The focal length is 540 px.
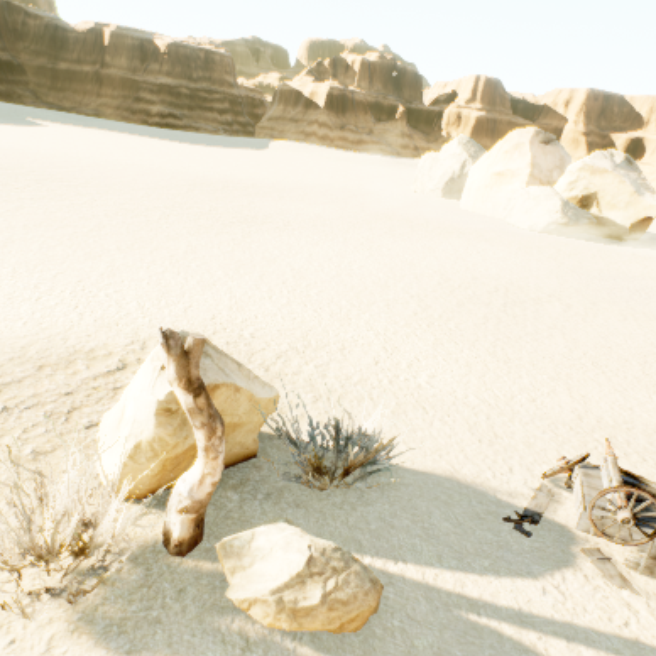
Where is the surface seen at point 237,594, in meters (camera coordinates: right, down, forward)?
(-0.79, 2.33, 4.56)

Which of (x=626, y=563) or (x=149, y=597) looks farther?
(x=626, y=563)

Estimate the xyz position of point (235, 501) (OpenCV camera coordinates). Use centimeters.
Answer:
(-108, 203, 616)

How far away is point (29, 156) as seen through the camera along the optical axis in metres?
34.2

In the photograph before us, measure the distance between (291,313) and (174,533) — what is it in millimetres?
7844

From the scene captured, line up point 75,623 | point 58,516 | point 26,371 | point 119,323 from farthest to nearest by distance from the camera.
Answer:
1. point 119,323
2. point 26,371
3. point 58,516
4. point 75,623

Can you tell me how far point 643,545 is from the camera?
5.99 m

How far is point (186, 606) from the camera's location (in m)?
4.71

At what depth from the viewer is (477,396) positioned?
9.84m

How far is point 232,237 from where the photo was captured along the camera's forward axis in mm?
19639

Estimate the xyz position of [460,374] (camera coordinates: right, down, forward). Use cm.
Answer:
(257, 94, 1068)

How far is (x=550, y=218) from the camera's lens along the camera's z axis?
102ft

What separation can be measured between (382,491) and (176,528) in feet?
8.81

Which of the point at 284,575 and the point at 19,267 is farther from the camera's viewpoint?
the point at 19,267

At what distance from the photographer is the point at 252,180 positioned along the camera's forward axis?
38097 mm

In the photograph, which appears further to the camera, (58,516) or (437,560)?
(437,560)

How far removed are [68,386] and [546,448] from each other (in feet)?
24.3

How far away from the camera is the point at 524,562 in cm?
595

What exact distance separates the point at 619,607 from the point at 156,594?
4630 millimetres

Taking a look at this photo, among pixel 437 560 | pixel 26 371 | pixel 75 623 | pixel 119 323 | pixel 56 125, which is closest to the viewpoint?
pixel 75 623

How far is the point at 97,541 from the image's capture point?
189 inches

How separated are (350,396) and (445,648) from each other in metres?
4.74

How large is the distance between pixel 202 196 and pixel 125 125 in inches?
2069
